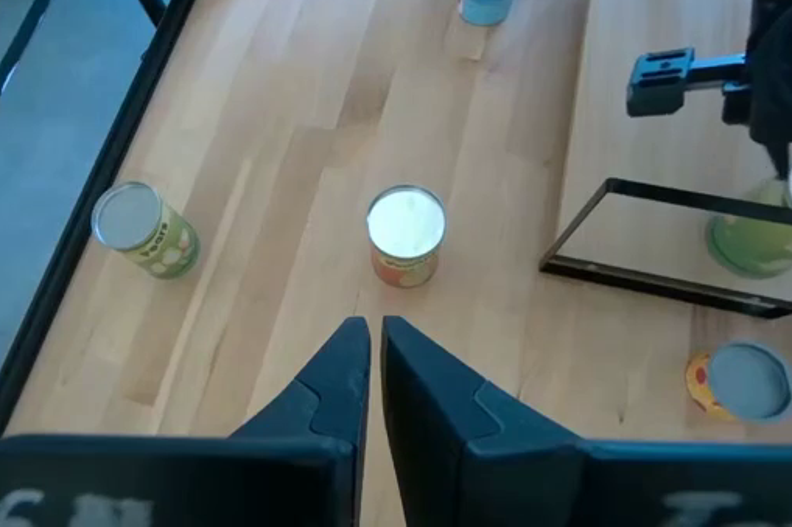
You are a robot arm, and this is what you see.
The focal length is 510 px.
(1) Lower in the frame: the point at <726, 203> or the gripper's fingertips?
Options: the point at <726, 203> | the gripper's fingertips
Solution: the gripper's fingertips
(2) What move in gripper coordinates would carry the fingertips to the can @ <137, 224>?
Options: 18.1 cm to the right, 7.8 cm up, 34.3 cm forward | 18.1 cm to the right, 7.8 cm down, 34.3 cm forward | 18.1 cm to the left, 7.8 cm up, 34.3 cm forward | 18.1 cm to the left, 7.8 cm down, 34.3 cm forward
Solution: 18.1 cm to the left, 7.8 cm down, 34.3 cm forward
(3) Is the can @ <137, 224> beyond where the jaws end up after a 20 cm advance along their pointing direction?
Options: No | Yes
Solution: Yes
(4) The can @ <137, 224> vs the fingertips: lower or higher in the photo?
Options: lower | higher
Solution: higher
